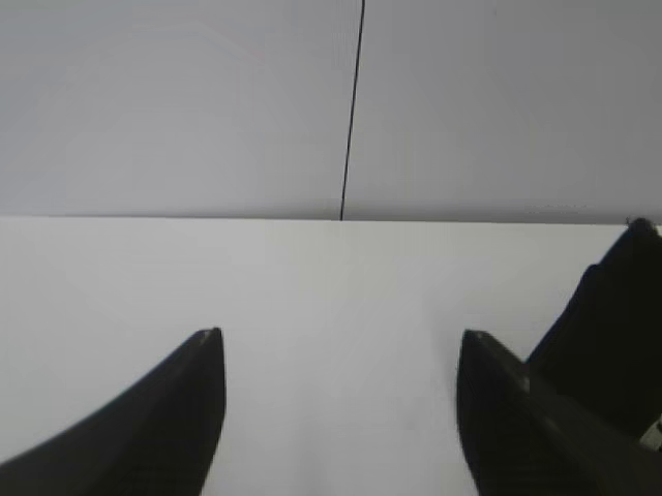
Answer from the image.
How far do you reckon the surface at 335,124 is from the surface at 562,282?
25.4 cm
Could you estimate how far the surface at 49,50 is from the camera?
42.9 cm
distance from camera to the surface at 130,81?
44.9 cm
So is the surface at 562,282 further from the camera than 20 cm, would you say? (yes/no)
yes
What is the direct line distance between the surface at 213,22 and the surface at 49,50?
14.0 cm
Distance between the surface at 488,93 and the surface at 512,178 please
10.2 cm
